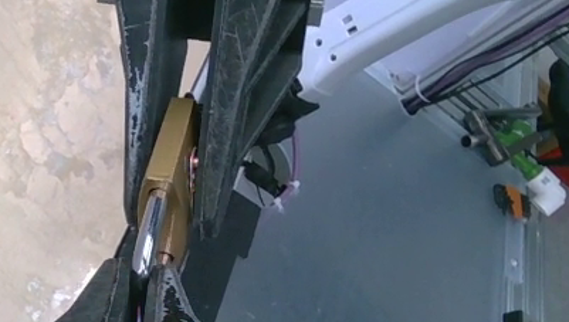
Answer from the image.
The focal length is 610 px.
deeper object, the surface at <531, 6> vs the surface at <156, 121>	the surface at <531, 6>
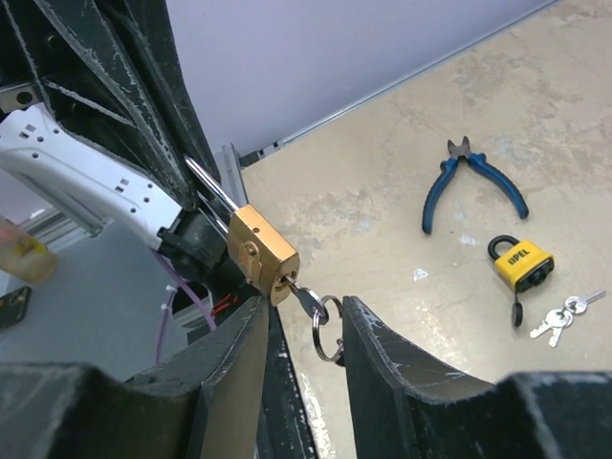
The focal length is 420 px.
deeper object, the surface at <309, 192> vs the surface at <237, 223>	the surface at <309, 192>
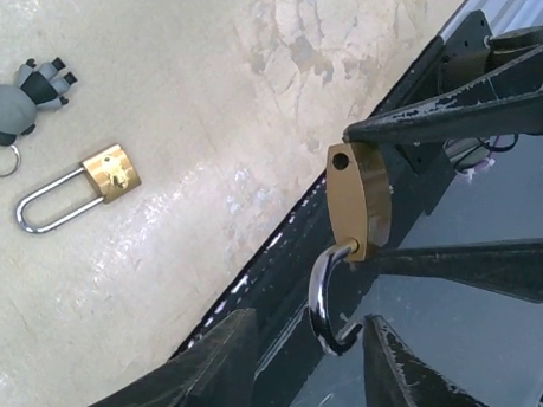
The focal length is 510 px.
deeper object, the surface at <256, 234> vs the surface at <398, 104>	the surface at <398, 104>
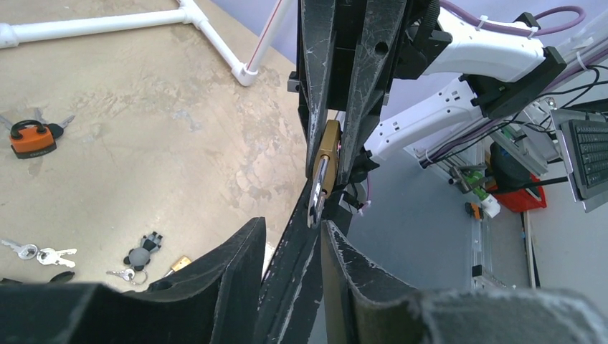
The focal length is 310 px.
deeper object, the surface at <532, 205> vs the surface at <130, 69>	the surface at <532, 205>
